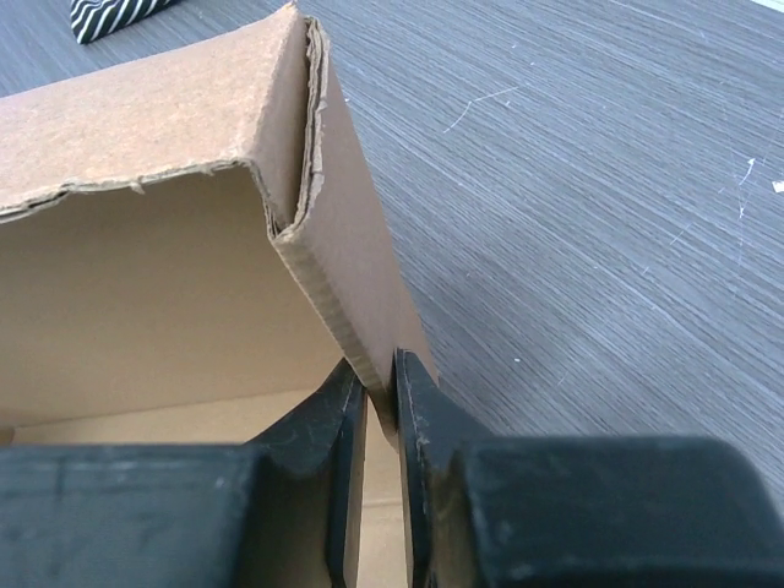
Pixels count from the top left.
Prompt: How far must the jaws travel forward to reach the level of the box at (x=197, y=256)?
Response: About 1.1 inches, forward only.

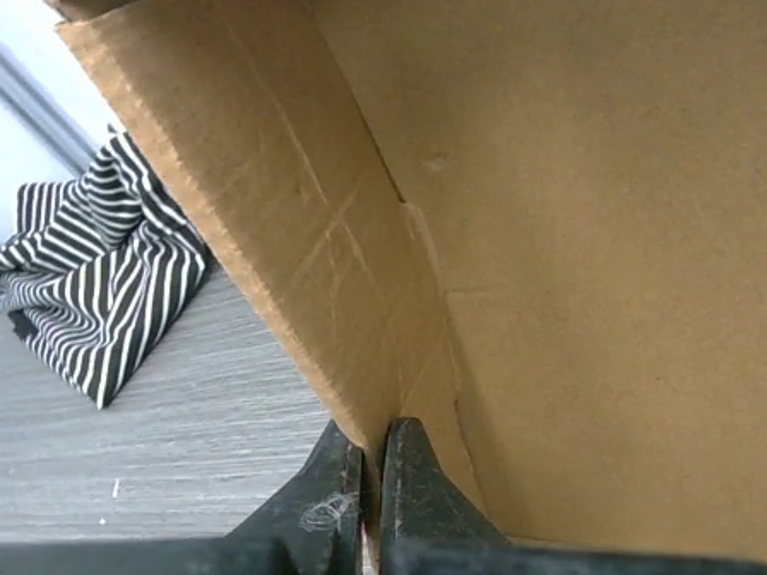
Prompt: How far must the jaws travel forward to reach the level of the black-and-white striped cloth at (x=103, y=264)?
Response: About 9.0 inches, forward only.

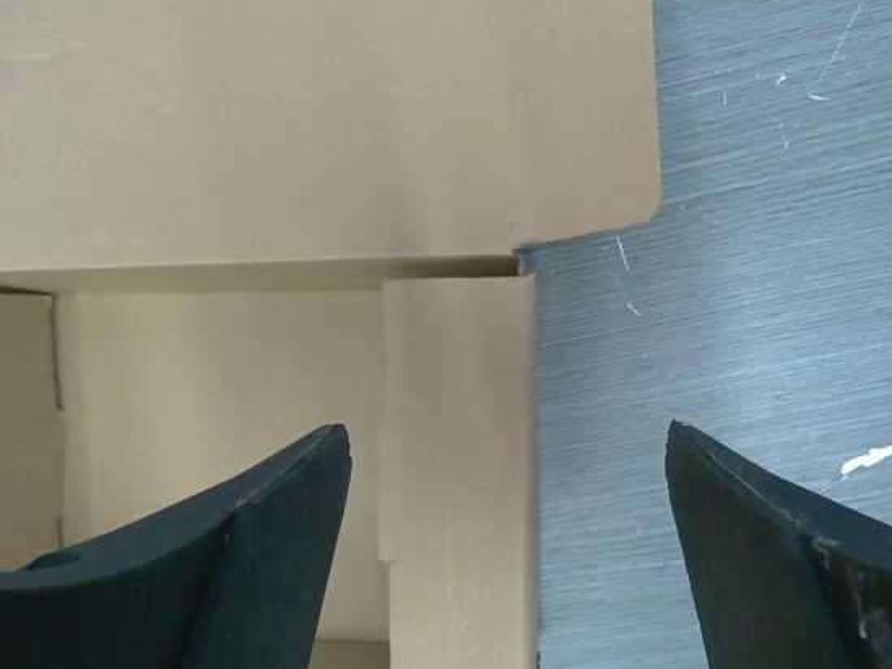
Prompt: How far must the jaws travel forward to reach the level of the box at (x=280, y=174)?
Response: About 5.5 inches, forward only.

